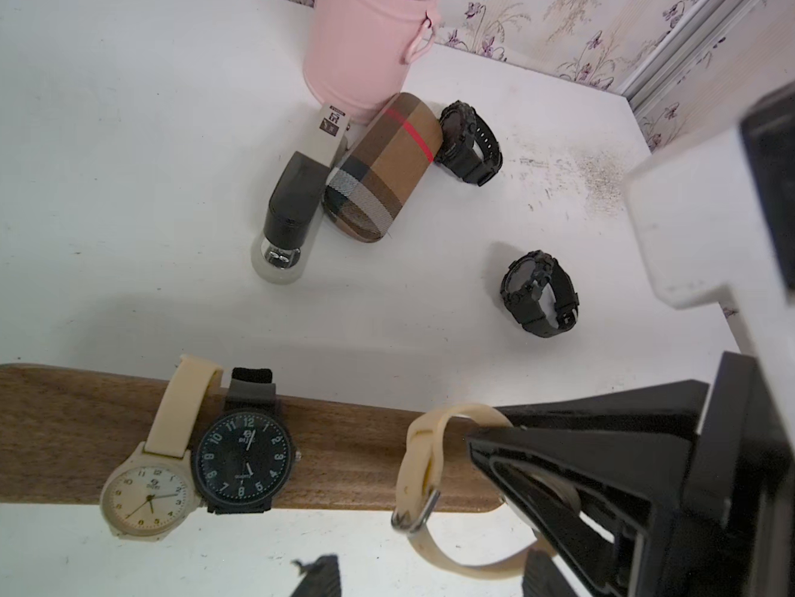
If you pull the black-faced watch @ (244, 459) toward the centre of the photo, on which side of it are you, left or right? right
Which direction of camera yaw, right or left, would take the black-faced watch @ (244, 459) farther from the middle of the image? right
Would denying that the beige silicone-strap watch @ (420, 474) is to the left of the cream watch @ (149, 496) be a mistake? no
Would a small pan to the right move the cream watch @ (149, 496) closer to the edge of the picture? yes
